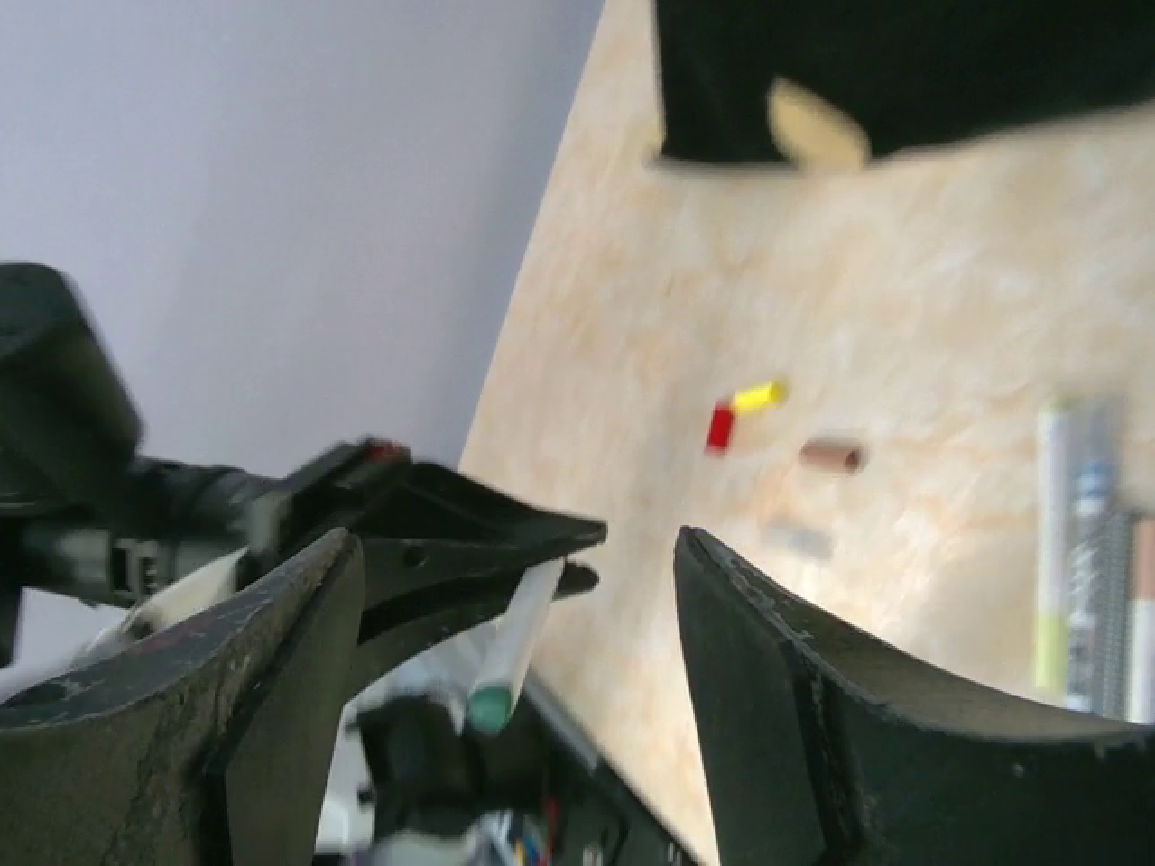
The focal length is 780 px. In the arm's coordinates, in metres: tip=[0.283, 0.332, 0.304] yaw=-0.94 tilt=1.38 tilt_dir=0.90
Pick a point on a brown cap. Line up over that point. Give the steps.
Brown cap: pixel (1154, 542)
Going straight down, the gripper lands at: (1095, 642)
Offset right in the image: about 0.028 m
Offset up in the image: about 0.035 m
Image right, in the arm's axes = (cos(yaw), sin(yaw)) = (cos(-0.94), sin(-0.94)) = (0.590, -0.808)
Image up, in the arm's axes = (-sin(yaw), cos(yaw)) = (0.808, 0.590)
Move = offset right * image right + offset up * image up = 0.028 * (0.590, -0.808) + 0.035 * (0.808, 0.590) = (0.045, -0.002) m
New position = tip + move = (0.283, 0.332) + (0.045, -0.002) = (0.328, 0.330) m
Length of the move = sqrt(0.045^2 + (-0.002)^2) = 0.045 m
Lined up already (within 0.02 m)? 0.045 >= 0.02, so no
